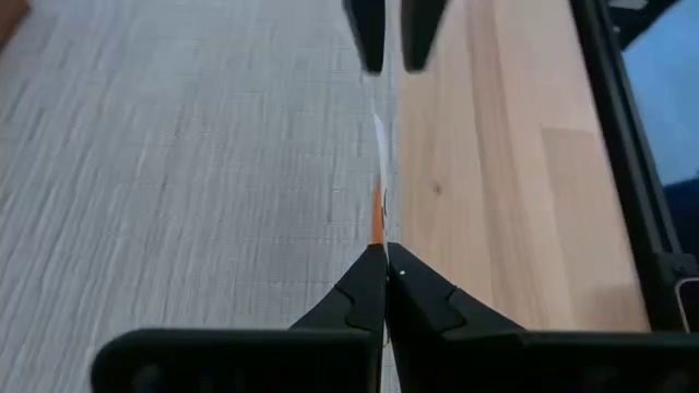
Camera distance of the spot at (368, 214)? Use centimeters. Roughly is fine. 21
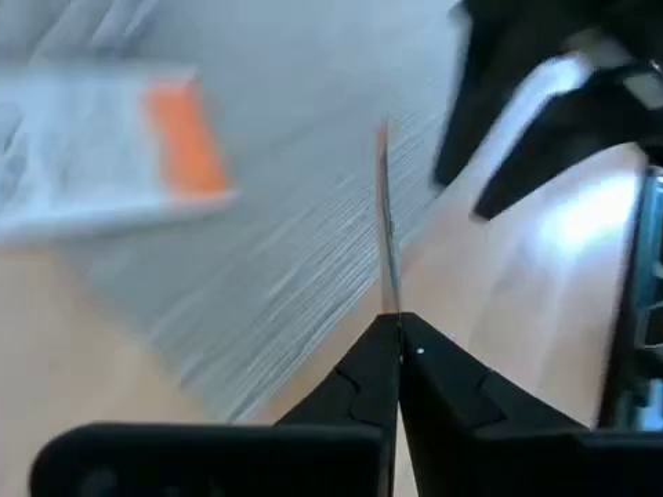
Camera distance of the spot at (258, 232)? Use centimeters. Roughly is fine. 17
